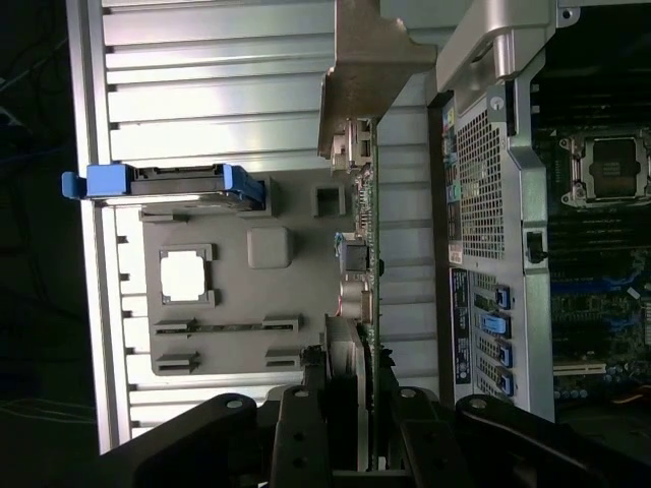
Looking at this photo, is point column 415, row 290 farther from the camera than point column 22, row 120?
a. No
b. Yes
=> a.
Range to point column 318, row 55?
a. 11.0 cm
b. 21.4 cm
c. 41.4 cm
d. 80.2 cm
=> c.
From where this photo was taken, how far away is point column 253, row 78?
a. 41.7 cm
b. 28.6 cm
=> a.
